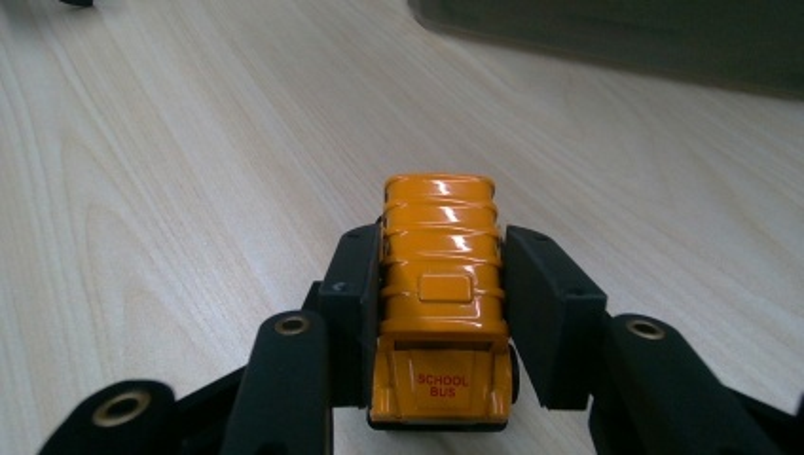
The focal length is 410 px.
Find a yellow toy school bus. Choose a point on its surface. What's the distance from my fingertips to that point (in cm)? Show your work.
Where the fingertips would meet: pixel (433, 259), depth ≈ 11.2 cm
Yellow toy school bus: pixel (442, 361), depth ≈ 8.6 cm
Forward = object depth − fingertip depth = 8.6 − 11.2 = -2.6 cm
Right of the fingertips ≈ 0.0 cm
Down from the fingertips ≈ 2.0 cm
Total distance = √(forward² + right² + down²) = √((-2.6)² + 0.0² + 2.0²) = 3.3 cm
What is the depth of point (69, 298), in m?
0.139
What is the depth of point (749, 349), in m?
0.119
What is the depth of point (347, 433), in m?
0.110
